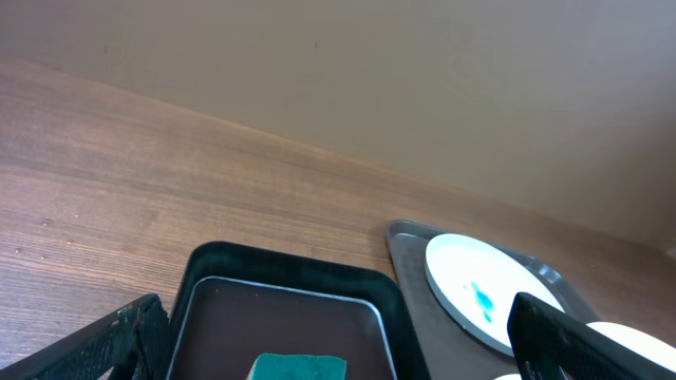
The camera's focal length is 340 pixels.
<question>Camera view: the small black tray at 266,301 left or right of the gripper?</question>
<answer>left</answer>
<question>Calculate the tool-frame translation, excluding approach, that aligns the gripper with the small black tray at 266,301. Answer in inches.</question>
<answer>left 2.5in; down 5.7in</answer>
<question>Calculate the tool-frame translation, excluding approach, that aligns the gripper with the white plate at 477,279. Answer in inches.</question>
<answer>right 7.1in; down 8.8in</answer>
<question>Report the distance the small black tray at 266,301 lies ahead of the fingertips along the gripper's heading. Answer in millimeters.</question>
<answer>approximately 154mm</answer>
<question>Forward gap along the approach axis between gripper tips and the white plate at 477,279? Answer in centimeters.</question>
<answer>approximately 27.5cm</answer>
